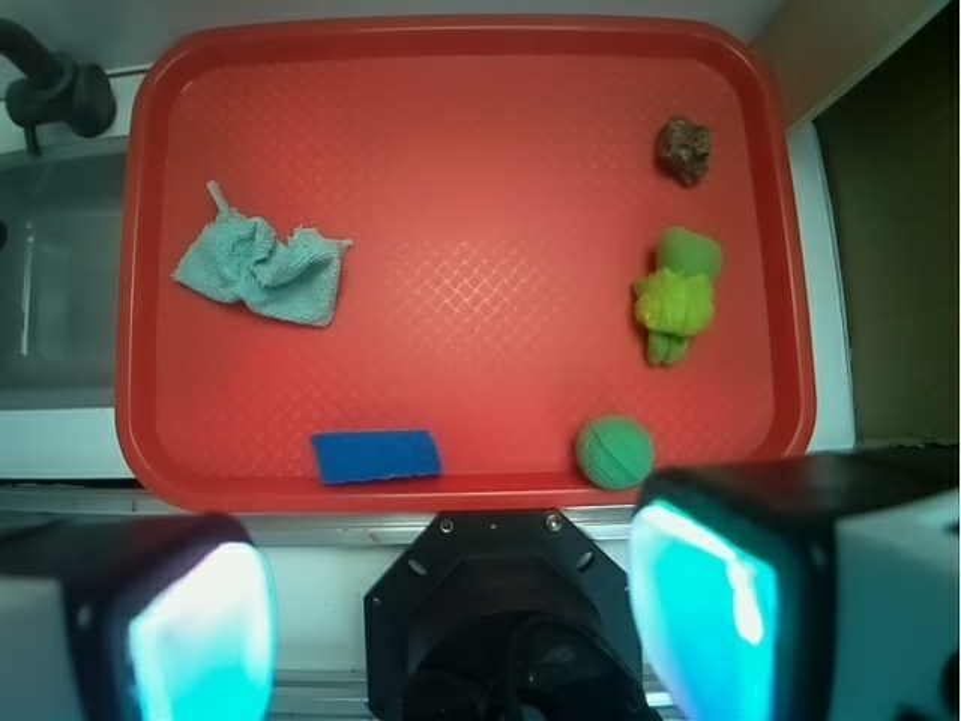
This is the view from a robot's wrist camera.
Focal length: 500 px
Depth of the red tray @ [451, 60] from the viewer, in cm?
31.9
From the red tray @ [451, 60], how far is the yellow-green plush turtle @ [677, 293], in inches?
8.3
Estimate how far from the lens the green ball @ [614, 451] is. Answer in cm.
25.7
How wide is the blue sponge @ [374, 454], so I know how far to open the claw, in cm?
2.8
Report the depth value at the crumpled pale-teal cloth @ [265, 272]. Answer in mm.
290
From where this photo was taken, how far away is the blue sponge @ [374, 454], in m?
0.281
